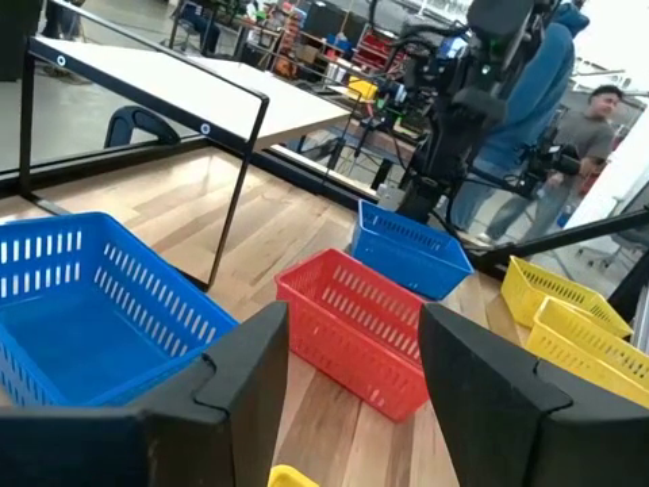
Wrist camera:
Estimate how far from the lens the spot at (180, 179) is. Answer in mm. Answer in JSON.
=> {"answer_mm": 583}
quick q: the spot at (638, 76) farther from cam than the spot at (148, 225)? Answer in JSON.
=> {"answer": true}
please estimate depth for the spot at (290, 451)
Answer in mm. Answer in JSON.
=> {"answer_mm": 280}
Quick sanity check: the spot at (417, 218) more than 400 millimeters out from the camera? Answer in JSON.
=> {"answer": true}
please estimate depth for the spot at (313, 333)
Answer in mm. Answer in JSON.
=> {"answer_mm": 347}
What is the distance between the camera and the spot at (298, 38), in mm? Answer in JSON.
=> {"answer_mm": 3474}
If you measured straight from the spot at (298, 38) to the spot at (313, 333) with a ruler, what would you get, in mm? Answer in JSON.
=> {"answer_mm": 3562}
